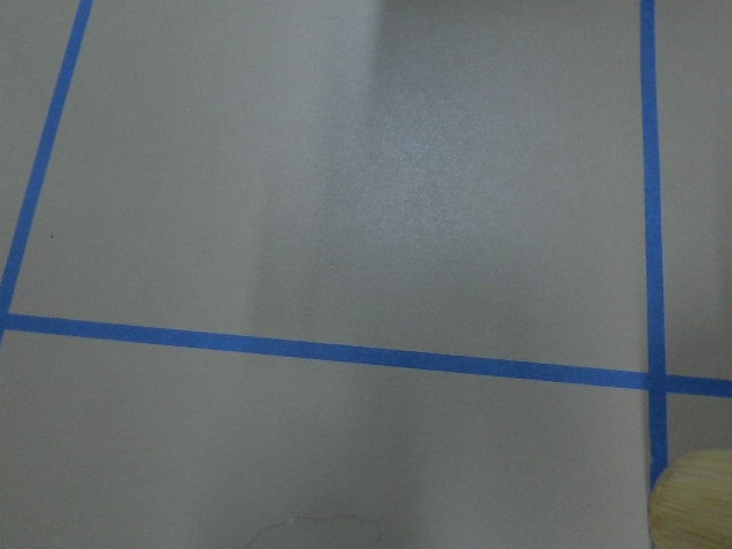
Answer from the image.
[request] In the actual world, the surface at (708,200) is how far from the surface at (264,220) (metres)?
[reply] 0.281 meters
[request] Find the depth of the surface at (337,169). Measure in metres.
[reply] 0.346 meters
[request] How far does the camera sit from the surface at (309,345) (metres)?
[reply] 0.319 meters
